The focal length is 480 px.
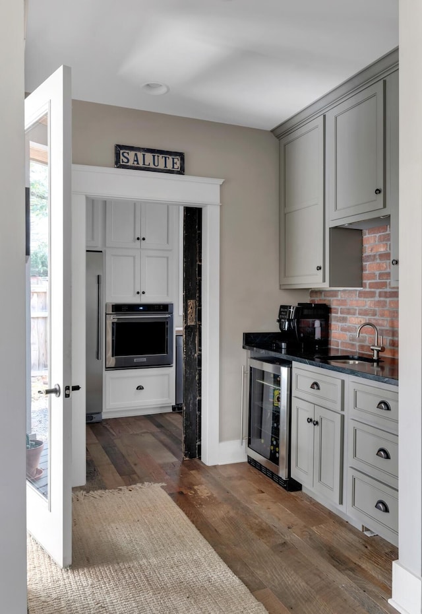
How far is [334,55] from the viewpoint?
258cm

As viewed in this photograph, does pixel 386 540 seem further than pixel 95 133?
No

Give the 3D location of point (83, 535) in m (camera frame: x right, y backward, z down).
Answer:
(-0.67, -2.51, 1.20)

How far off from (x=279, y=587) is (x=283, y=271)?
2.29 metres

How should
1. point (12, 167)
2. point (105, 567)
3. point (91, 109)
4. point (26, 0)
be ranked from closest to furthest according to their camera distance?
point (12, 167), point (26, 0), point (105, 567), point (91, 109)

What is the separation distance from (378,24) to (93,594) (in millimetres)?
2871

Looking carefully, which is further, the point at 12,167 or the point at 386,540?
the point at 386,540

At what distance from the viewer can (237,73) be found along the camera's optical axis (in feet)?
9.16

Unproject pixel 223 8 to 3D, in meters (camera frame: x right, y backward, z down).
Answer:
(0.06, -2.15, -1.34)

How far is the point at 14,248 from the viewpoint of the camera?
0.84 m

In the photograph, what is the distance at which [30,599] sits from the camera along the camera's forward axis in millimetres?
1964

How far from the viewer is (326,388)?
9.06 ft

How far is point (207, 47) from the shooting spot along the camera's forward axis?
249cm

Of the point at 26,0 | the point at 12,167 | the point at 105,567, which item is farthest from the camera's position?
the point at 105,567

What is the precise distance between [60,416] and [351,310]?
7.05 ft

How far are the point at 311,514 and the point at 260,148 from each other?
8.67ft

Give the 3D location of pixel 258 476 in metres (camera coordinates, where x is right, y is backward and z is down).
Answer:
(0.34, -3.39, 1.20)

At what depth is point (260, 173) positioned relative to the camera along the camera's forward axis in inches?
147

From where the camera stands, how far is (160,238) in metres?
5.02

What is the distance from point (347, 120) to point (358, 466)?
6.74 ft

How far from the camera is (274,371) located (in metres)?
3.26

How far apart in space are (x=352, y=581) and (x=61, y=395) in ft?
5.02

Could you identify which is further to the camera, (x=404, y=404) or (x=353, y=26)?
(x=353, y=26)
